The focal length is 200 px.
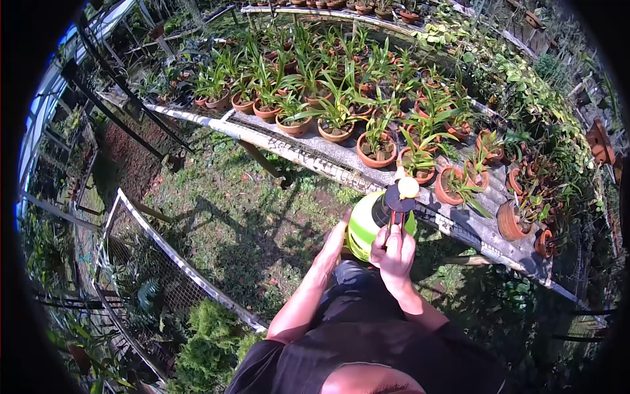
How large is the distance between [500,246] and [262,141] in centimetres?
117.0

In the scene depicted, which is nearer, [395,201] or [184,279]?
[395,201]

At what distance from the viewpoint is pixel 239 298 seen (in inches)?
49.37

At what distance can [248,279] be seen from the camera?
1.318 metres

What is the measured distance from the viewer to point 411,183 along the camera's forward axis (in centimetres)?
27.1

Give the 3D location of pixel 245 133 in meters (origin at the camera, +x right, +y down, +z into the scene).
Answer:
(-0.367, -0.311, 0.828)

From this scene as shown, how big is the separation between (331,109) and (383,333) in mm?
651

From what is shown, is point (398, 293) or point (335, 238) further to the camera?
point (335, 238)

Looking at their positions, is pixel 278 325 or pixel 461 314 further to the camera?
pixel 461 314

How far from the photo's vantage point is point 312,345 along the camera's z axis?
253 millimetres

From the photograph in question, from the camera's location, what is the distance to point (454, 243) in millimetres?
1336

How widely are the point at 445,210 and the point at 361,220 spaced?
51.1cm

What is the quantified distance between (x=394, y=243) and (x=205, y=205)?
1644mm

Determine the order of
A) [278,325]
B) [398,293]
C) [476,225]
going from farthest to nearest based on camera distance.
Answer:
[476,225] → [278,325] → [398,293]

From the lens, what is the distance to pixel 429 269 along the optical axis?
1.318m

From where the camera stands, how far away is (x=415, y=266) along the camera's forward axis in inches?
52.56

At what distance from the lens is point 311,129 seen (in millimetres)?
789

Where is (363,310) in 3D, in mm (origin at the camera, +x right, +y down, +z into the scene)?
(78, 228, 377)

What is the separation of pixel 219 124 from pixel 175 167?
3.653 ft

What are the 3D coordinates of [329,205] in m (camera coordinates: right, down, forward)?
(0.021, 0.026, 1.517)

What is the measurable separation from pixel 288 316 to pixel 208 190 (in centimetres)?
148.7

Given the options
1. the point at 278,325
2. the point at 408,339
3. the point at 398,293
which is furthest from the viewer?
the point at 278,325

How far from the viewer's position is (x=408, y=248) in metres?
0.286
